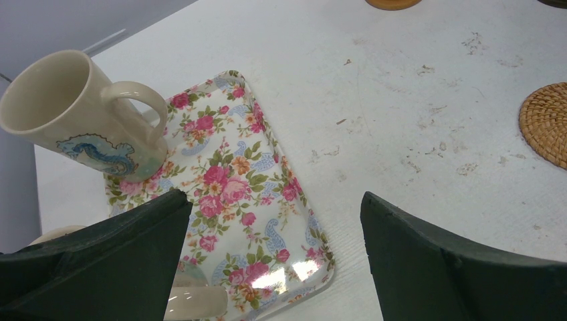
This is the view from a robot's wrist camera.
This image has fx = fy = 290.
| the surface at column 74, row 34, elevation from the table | 2.2 cm |
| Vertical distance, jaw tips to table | 15.9 cm |
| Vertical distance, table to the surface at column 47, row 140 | 12.8 cm |
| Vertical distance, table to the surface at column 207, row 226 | 0.0 cm |
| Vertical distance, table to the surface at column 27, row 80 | 13.6 cm |
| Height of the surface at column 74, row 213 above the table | 0.0 cm |
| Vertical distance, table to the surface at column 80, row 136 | 11.5 cm |
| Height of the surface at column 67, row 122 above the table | 13.4 cm |
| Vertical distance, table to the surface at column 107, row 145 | 8.8 cm |
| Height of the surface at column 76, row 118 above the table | 13.2 cm |
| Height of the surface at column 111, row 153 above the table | 7.5 cm |
